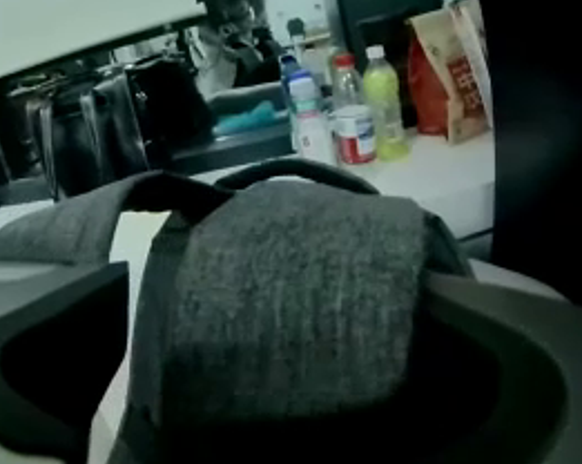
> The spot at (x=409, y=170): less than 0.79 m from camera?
Yes
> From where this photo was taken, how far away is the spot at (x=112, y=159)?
About 0.542 m
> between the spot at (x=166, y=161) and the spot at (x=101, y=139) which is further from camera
The spot at (x=166, y=161)
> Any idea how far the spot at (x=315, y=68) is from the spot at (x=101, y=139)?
About 0.682 m
